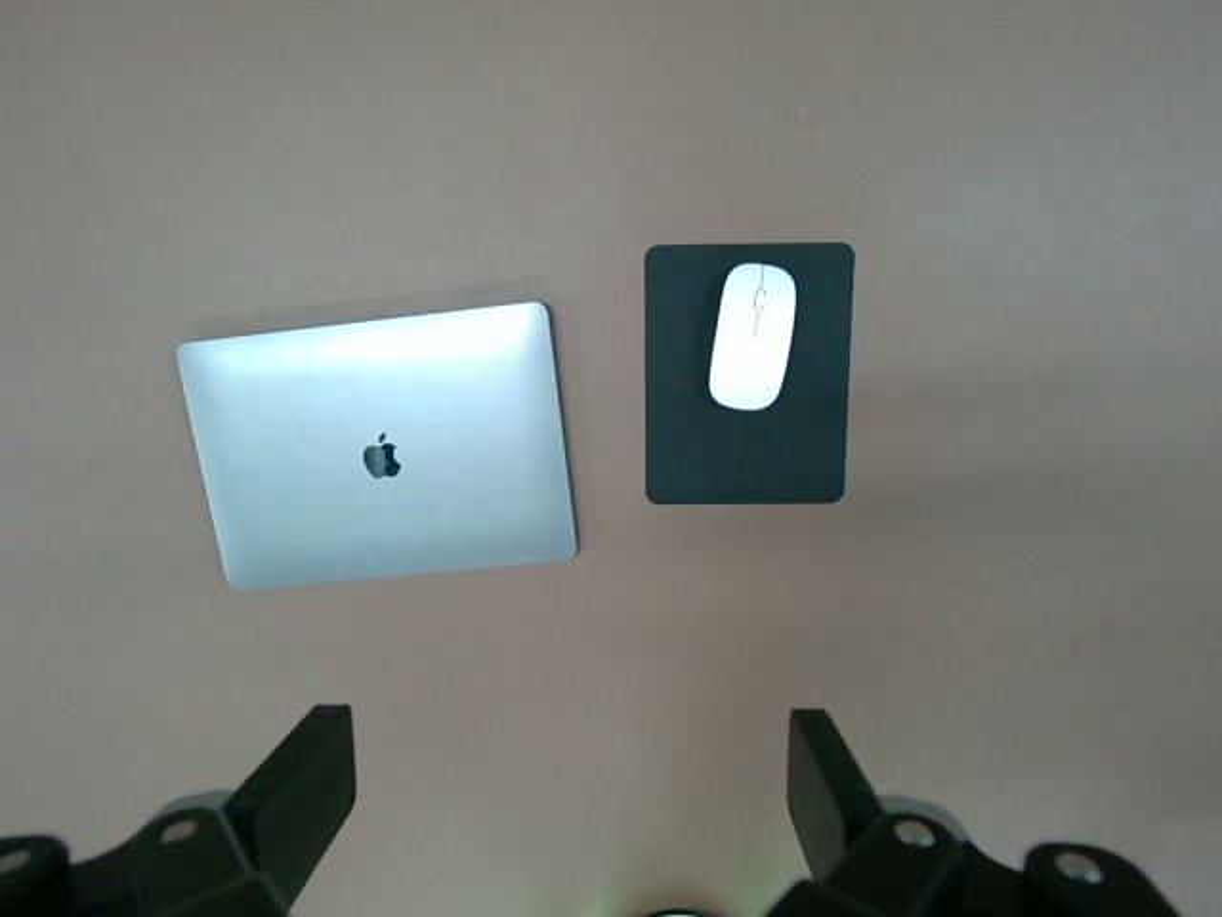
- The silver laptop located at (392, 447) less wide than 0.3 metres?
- yes
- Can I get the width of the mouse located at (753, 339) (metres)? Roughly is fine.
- 0.06 metres
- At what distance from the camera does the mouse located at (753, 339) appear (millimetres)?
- 567 millimetres
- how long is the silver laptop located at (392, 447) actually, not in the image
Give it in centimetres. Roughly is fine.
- 30 centimetres
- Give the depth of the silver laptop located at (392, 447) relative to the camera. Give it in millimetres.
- 607 millimetres
